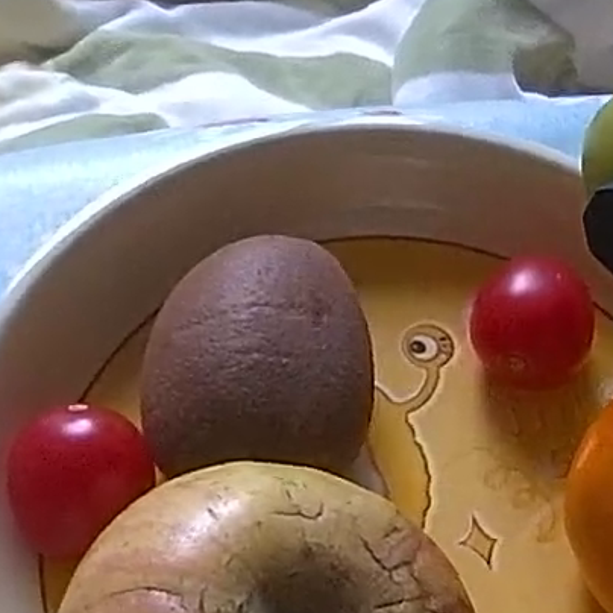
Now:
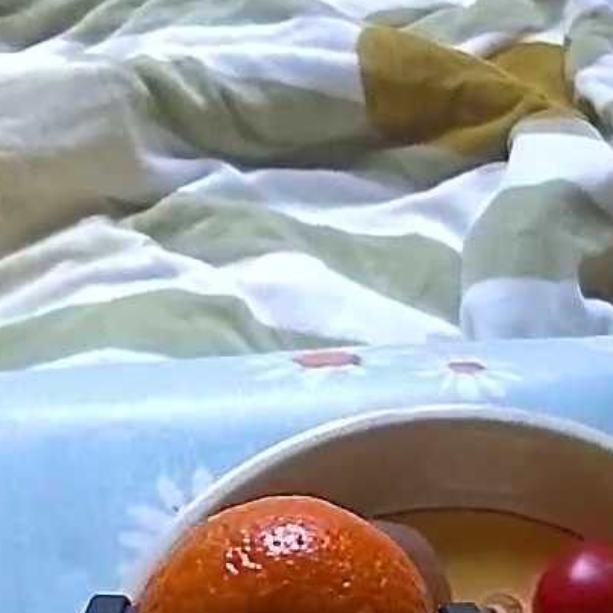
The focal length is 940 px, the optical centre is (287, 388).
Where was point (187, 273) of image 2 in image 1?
[106, 102]
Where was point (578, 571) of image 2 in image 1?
[519, 284]
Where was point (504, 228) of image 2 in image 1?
[432, 28]
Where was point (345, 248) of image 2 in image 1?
[271, 69]
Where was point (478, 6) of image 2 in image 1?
out of view
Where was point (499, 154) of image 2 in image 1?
out of view
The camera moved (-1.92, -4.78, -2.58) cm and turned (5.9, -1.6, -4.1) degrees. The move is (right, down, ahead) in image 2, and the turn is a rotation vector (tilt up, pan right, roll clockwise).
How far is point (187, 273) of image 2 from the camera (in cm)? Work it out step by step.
Match in image 1: (106, 102)
Lens distortion: too large to triangulate
Depth ≈ 55.9 cm
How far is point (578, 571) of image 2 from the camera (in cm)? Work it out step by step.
Match in image 1: (519, 284)
Lens distortion: too large to triangulate
Depth ≈ 23.9 cm
